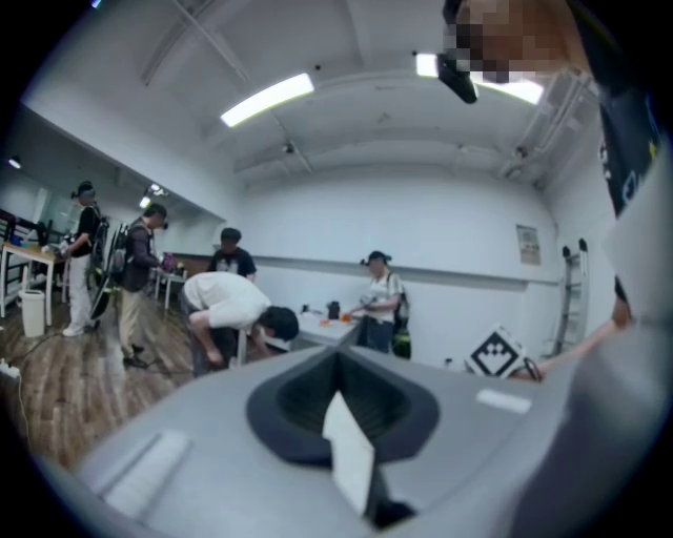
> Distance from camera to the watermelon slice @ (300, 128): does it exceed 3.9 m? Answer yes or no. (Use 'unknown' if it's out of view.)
unknown
